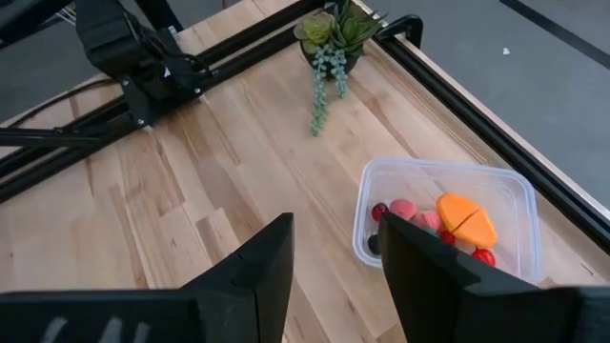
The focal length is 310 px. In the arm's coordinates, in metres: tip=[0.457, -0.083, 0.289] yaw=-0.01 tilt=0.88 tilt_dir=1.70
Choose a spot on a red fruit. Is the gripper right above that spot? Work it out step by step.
Red fruit: pixel (401, 206)
Where the gripper would land: (362, 308)
Offset right in the picture ≈ 0.057 m
Offset up in the picture ≈ 0.113 m
Picture right, in the arm's axes = (cos(yaw), sin(yaw)) = (cos(-0.01), sin(-0.01)) = (1.000, -0.010)
Picture up, in the arm's axes = (-sin(yaw), cos(yaw)) = (0.010, 1.000)
Move = offset right · picture right + offset up · picture up = 0.057 · (1.000, -0.010) + 0.113 · (0.010, 1.000) = (0.058, 0.112) m
Target = tip + move = (0.457, -0.083) + (0.058, 0.112) = (0.515, 0.029) m
Length of the move = √(0.058² + 0.112²) = 0.126 m
Lined up (within 0.02 m)? 0.126 ≥ 0.02, so no
